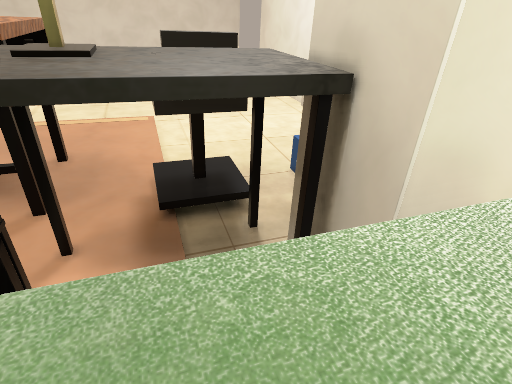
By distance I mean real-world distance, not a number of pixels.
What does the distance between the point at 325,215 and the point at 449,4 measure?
0.570 metres

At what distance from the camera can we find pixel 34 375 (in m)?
0.242

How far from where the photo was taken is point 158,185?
1.530 m

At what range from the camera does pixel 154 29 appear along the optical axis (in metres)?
5.991

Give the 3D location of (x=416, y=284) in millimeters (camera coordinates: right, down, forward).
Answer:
(174, 101, 343)

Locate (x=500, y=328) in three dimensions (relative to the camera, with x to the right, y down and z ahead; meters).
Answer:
(0.231, 0.129, 0.298)

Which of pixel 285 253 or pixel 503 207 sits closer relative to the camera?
pixel 285 253

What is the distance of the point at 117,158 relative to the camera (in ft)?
6.477

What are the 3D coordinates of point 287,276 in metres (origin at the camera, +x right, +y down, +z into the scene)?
(0.034, 0.092, 0.345)

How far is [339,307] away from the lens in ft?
1.020

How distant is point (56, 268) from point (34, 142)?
0.459m

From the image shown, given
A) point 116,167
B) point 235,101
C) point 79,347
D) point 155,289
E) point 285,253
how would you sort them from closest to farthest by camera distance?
point 79,347 < point 155,289 < point 285,253 < point 235,101 < point 116,167

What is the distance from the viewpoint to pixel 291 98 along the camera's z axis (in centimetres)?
366.2

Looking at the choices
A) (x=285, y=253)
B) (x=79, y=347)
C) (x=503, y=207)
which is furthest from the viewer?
(x=503, y=207)

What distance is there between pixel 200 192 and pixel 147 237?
0.320 meters

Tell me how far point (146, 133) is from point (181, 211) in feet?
3.681

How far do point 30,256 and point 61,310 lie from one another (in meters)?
1.117

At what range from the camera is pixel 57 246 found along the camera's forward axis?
1.237m

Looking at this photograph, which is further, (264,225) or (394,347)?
(264,225)

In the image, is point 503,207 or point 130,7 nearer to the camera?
point 503,207

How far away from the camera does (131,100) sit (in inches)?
22.90

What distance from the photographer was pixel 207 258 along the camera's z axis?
1.195 feet

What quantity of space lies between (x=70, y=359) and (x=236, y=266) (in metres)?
0.170
